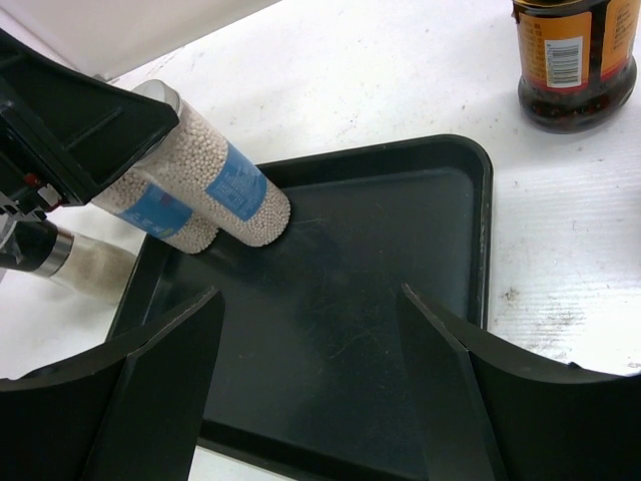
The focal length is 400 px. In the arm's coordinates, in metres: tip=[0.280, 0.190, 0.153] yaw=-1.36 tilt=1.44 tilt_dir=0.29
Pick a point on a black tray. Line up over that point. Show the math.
Black tray: pixel (307, 403)
Going straight down, the gripper lands at: (419, 368)
Gap right in the picture ≈ -0.083 m
Gap up in the picture ≈ -0.014 m
Picture right, in the arm's axes = (cos(yaw), sin(yaw)) = (cos(-1.36), sin(-1.36)) = (0.209, -0.978)
Picture up, in the arm's axes = (-sin(yaw), cos(yaw)) = (0.978, 0.209)
Move = gap right × picture right + gap up × picture up = -0.083 × (0.209, -0.978) + (-0.014) × (0.978, 0.209) = (-0.031, 0.078) m
Goal = tip + move = (0.280, 0.190) + (-0.031, 0.078) = (0.249, 0.268) m
Length of the move = √((-0.031)² + 0.078²) = 0.084 m
Already lined up (within 0.02 m)? 0.084 ≥ 0.02, so no
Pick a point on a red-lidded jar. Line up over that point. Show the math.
Red-lidded jar: pixel (575, 42)
Going straight down, the gripper lands at: (419, 368)
Gap right in the picture ≈ 0.129 m
Gap up in the picture ≈ 0.134 m
Picture right, in the arm's axes = (cos(yaw), sin(yaw)) = (cos(-1.36), sin(-1.36)) = (0.209, -0.978)
Picture up, in the arm's axes = (-sin(yaw), cos(yaw)) = (0.978, 0.209)
Move = gap right × picture right + gap up × picture up = 0.129 × (0.209, -0.978) + 0.134 × (0.978, 0.209) = (0.158, -0.098) m
Goal = tip + move = (0.280, 0.190) + (0.158, -0.098) = (0.438, 0.092) m
Length of the move = √(0.158² + (-0.098)²) = 0.186 m
Already lined up (within 0.02 m)? 0.186 ≥ 0.02, so no
